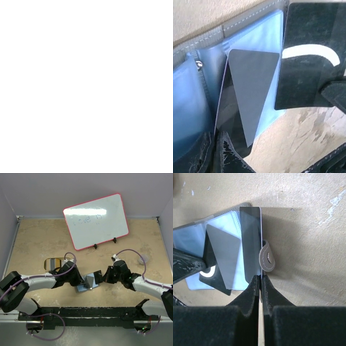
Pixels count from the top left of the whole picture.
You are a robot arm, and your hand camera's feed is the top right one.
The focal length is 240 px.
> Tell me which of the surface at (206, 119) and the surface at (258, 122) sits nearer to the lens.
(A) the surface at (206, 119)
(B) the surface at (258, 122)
A
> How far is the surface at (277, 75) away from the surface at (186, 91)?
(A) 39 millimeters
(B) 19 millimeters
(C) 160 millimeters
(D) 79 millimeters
D
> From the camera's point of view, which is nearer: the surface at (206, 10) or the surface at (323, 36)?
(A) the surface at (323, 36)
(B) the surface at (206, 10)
B
